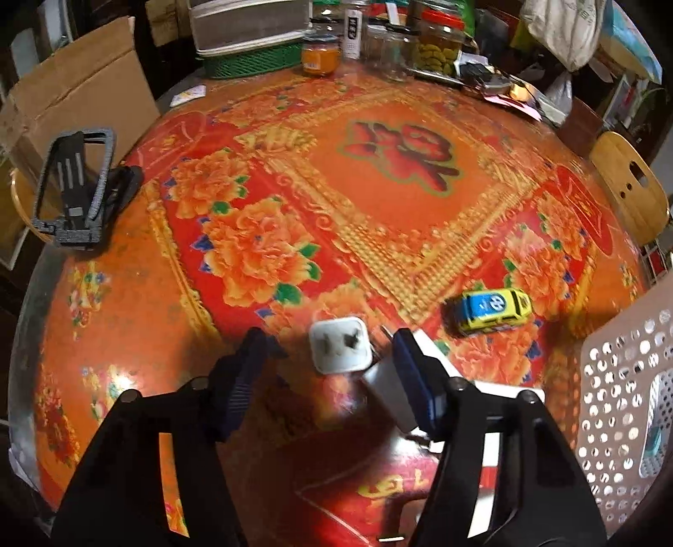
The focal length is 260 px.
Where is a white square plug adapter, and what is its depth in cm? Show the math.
Position in the image: (341, 346)
Opposite edges: (311, 350), (370, 341)
Apparent span = sqrt((370 - 311)^2 + (350 - 341)^2) = 60 px
Real span: about 2.9 cm
Depth = focal length * real span / apparent span = 260 * 2.9 / 60 = 12.6 cm
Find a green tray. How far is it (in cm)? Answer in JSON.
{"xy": [253, 63], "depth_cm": 35.1}
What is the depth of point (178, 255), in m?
0.184
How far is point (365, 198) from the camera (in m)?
0.213
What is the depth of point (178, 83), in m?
0.396
